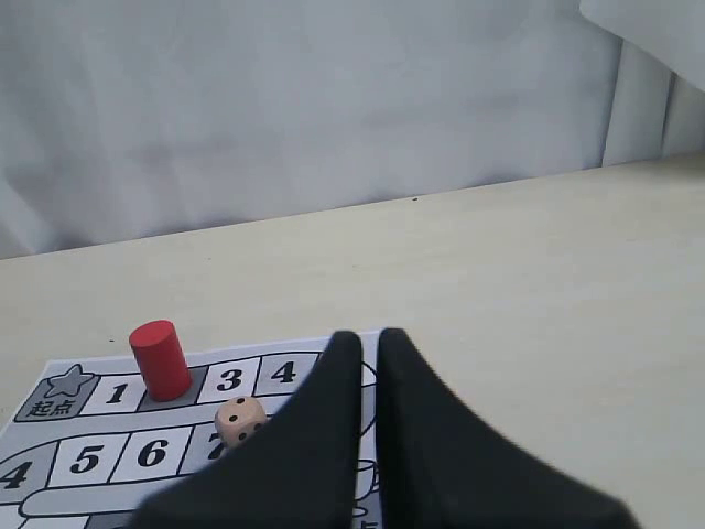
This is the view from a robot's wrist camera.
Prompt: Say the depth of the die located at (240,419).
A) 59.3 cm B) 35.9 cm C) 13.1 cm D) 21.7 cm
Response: B) 35.9 cm

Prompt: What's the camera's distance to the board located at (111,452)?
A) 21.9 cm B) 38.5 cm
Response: B) 38.5 cm

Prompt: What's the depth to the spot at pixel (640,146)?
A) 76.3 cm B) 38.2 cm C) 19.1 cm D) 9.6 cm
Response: A) 76.3 cm

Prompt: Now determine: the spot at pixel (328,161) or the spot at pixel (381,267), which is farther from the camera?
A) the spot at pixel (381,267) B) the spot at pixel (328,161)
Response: B) the spot at pixel (328,161)

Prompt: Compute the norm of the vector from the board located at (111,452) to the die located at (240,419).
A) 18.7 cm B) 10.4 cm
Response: B) 10.4 cm

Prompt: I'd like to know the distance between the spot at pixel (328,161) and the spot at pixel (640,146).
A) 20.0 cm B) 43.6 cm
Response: B) 43.6 cm

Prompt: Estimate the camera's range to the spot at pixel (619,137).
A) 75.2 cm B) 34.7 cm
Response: A) 75.2 cm

